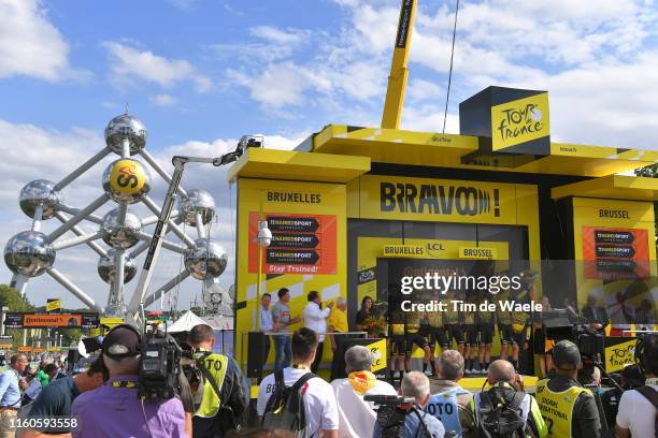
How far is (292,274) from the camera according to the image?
11.8 m

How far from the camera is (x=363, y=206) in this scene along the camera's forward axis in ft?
42.1

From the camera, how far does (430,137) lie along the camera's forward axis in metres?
11.8

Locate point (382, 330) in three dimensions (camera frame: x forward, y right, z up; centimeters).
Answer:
(1135, 95, -198)

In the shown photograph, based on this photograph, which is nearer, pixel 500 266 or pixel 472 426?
pixel 472 426

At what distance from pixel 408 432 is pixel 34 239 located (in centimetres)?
1893

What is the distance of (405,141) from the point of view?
11633mm

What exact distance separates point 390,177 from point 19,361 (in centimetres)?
752

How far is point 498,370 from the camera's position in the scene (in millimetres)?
3965

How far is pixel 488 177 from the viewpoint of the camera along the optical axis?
539 inches

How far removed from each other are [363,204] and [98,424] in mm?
10445

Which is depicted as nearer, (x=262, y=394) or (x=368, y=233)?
(x=262, y=394)

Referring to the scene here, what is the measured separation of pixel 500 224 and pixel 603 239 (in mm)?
2318

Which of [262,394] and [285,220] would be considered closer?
[262,394]

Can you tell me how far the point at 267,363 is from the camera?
423 inches

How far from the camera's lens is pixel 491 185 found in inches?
539

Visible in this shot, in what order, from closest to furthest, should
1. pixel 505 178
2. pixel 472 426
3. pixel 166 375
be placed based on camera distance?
pixel 166 375 → pixel 472 426 → pixel 505 178

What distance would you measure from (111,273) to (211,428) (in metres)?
20.1

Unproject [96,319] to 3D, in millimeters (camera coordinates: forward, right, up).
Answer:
(26203, -9559, -4128)

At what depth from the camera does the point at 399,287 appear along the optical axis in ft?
38.2

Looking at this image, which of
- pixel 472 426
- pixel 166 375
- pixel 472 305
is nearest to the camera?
pixel 166 375

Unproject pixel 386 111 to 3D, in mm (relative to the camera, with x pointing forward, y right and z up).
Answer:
(15391, 1387, 2606)

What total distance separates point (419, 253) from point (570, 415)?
30.0ft
